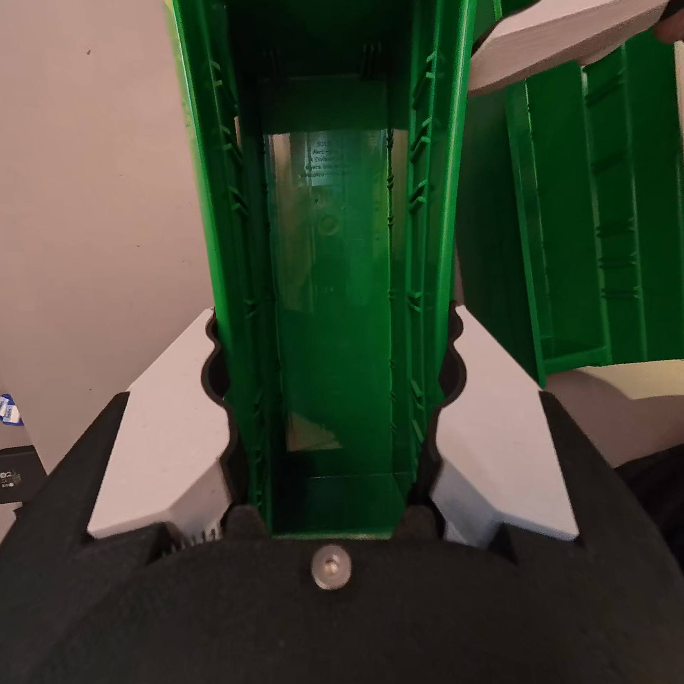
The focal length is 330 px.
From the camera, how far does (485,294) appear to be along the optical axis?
0.850 ft

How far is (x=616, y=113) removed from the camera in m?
0.22

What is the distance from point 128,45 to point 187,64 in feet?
0.74

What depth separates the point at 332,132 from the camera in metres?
0.18

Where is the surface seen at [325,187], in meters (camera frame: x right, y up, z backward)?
(-0.010, 0.090, -0.189)

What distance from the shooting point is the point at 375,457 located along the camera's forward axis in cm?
21.5

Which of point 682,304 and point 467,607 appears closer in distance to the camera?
point 467,607

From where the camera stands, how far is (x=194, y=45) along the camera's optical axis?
0.11 metres

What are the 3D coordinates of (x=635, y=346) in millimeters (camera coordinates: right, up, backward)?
(212, -2, -246)

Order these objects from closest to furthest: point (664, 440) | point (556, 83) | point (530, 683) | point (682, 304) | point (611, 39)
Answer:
point (530, 683), point (611, 39), point (682, 304), point (556, 83), point (664, 440)

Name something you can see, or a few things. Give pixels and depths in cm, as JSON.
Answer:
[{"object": "bin", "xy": [332, 285], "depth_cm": 19.7}]

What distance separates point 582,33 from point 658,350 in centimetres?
21.6

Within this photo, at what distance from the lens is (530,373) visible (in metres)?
0.21

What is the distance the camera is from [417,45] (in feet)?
0.47

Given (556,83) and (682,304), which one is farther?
(556,83)

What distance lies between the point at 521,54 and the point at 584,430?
335 mm

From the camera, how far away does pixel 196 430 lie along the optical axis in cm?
7.5

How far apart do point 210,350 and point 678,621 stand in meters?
0.11
